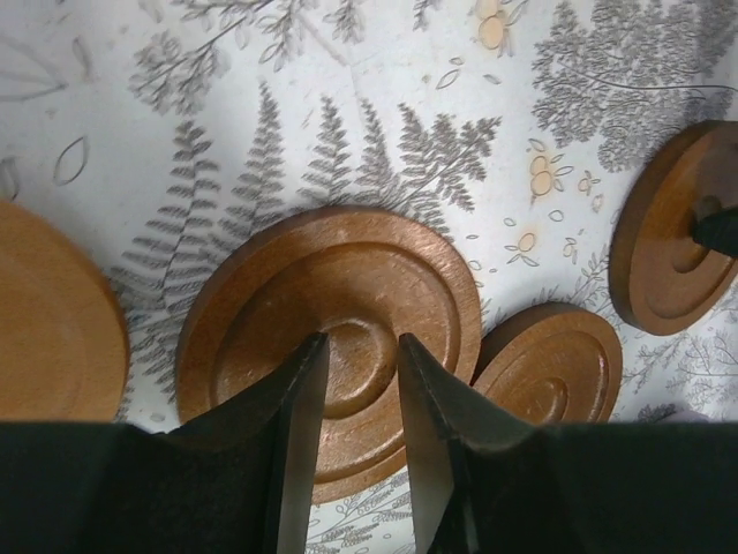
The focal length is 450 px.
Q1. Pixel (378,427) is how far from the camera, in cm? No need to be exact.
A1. Around 17 cm.

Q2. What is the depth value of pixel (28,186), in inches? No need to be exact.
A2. Around 4 in.

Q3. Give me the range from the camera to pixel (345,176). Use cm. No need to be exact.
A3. Around 14 cm.

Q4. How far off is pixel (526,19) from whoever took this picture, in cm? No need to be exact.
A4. Around 15 cm.

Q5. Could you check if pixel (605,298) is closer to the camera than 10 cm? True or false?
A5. False.

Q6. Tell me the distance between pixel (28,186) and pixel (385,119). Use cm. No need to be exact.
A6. Around 10 cm.

